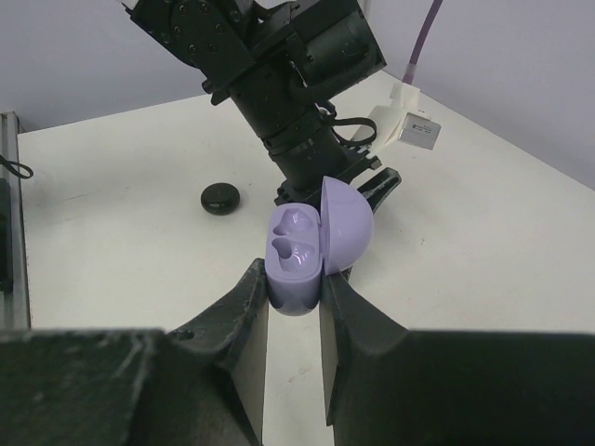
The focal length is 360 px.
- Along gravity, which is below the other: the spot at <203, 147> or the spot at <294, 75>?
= spot at <203, 147>
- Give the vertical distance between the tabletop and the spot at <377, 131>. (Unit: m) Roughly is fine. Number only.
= 0.15
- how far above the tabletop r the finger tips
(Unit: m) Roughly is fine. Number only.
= 0.20
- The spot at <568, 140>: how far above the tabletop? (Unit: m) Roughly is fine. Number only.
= 0.04
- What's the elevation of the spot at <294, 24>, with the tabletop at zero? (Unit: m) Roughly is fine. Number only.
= 0.24
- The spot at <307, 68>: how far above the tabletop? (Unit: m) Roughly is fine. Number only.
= 0.21
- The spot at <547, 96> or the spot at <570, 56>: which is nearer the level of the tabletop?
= spot at <547, 96>
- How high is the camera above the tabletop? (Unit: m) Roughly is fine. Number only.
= 0.31
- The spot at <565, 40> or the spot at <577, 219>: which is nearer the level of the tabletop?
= spot at <577, 219>
